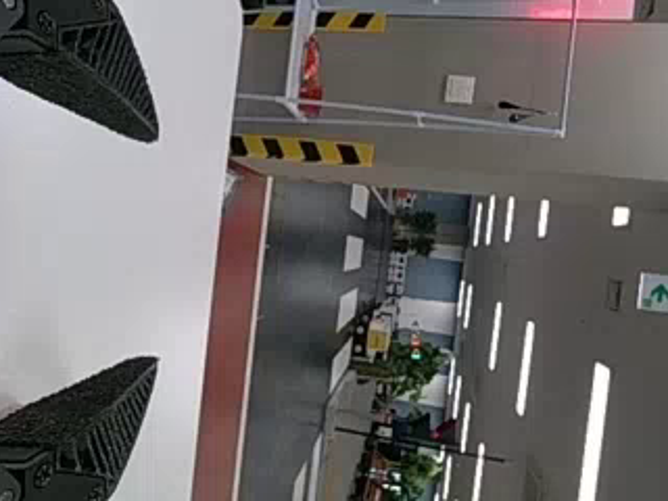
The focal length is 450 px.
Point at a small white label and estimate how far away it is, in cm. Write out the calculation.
Position in the image: (660, 287)
Endpoints: (659, 312), (662, 275)
Size in the image = √((662 - 659)² + (312 - 275)²) = 37 px
Actual size ≈ 23.0 cm
Depth = focal length · actual size / size in the image = 450 · 23.0 / 37 = 279.7 cm
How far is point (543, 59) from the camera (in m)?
2.001
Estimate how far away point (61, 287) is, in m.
0.343
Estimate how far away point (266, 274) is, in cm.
334.9
